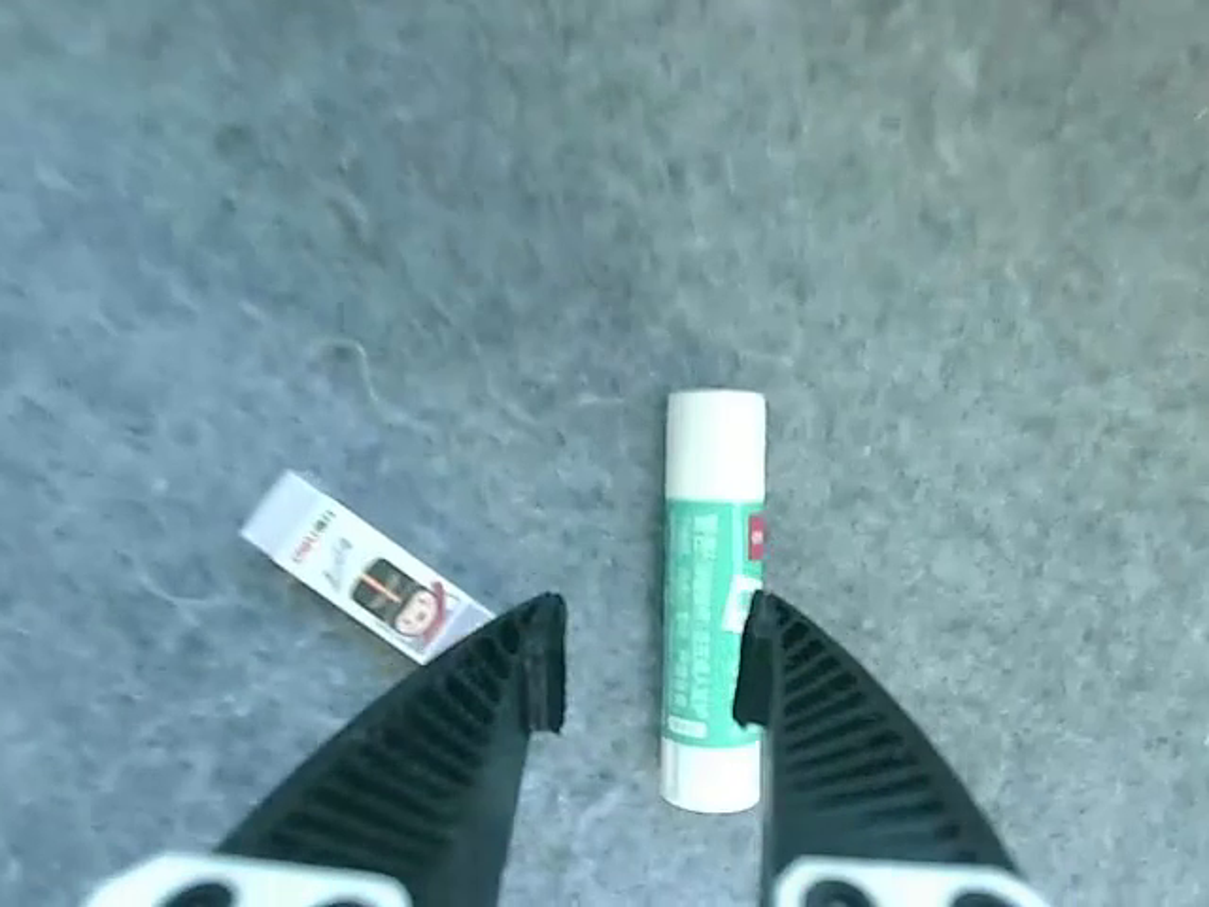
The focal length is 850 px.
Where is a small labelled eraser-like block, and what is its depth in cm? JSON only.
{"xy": [367, 567], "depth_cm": 16.2}
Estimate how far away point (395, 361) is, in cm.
18.0
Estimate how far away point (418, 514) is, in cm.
17.9
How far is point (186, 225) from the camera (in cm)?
17.8
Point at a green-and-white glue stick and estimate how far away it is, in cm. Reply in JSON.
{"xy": [711, 596], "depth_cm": 17.1}
